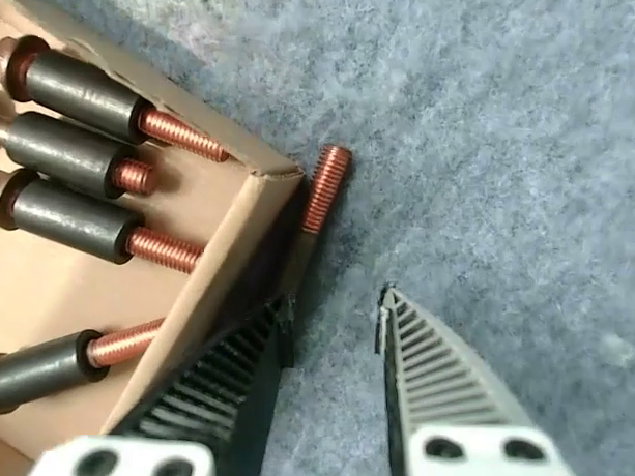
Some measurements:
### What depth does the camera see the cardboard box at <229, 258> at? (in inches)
4 in.

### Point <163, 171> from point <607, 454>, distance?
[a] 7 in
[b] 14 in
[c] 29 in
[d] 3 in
a

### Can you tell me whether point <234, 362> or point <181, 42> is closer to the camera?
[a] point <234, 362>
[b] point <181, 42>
a

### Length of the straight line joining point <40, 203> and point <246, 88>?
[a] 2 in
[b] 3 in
b

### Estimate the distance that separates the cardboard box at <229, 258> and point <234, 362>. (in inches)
1 in.

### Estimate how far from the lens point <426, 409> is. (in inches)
3 in.

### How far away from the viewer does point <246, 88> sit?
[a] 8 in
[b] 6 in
b

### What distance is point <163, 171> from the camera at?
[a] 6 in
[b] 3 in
a

